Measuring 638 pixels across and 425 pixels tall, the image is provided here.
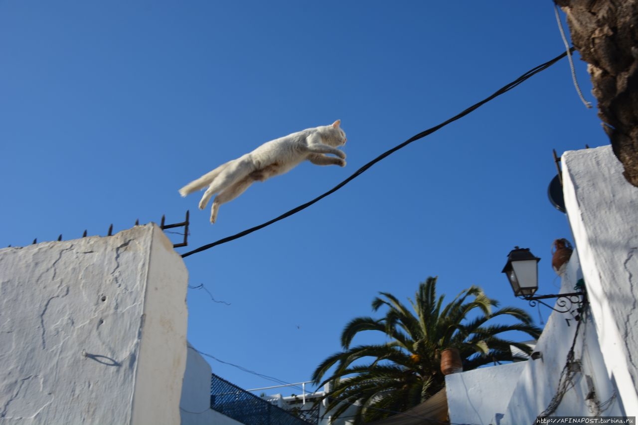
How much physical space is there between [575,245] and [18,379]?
175 inches

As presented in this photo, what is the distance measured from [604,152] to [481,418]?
16.4ft

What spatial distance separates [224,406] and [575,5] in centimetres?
1068

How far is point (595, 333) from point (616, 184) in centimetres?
120

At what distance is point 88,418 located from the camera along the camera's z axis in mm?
4273

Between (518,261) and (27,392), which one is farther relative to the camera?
(518,261)

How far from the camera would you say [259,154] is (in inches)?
259

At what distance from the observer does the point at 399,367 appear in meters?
14.0

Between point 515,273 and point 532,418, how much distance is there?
2.47 metres

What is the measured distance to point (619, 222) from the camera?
191 inches

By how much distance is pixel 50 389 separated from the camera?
442 centimetres

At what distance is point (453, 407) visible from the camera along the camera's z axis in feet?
30.3

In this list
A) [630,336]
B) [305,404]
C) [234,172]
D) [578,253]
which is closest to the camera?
[630,336]

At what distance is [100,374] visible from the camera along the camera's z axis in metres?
4.42

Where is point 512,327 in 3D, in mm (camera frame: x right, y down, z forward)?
(4137, 2455, 13641)

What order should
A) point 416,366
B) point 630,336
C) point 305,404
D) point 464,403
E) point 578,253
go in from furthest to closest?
point 305,404 → point 416,366 → point 464,403 → point 578,253 → point 630,336

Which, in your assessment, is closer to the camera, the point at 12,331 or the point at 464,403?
the point at 12,331

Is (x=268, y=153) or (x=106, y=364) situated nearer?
(x=106, y=364)

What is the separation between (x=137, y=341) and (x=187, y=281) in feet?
2.98

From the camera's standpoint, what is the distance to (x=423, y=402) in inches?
396

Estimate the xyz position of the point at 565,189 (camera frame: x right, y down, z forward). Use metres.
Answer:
(2.10, -0.19, 5.41)

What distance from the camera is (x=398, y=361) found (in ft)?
45.8

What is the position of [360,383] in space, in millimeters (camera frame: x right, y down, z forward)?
(896, 3683, 13719)
